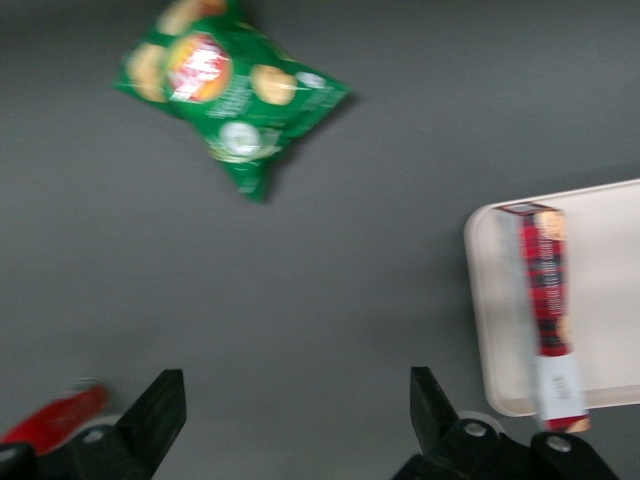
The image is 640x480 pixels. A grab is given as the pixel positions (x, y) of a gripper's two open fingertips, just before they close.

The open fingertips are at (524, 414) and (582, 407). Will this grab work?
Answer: No

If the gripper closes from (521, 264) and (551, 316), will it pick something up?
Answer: No

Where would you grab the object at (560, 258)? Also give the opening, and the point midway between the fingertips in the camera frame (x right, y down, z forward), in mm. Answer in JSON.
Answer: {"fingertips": [[508, 316], [568, 308]], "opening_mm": 61, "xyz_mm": [226, 71, 405]}

